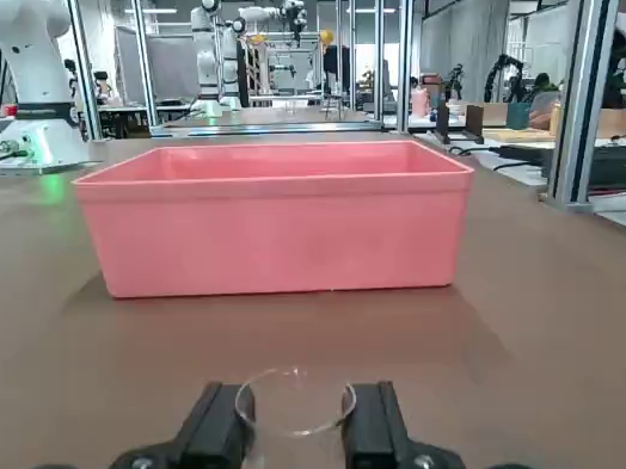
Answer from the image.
Operator: Is the surface at column 225, row 78 nearer to the camera than the surface at column 608, row 115, or the other way round?
Robot: surface at column 608, row 115
Operator: Depth reading at the surface at column 510, row 318? In centimetres, please.
Robot: 34.3
Operator: is the surface at column 314, row 229 closer than 80 cm to the camera
Write 1 for yes and 0 for no.
Robot: 1
Operator: How far into the scene is the surface at column 354, row 31, counting from the camera? In centimetres, please.
Robot: 462.7
